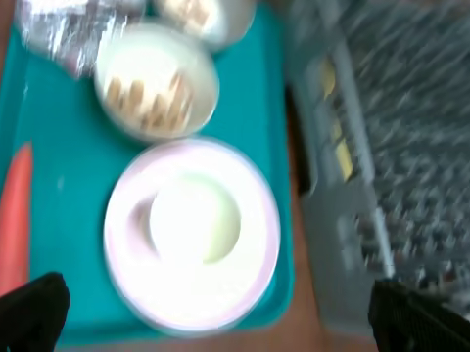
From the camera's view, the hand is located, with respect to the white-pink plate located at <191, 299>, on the right.
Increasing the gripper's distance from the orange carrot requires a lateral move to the right.
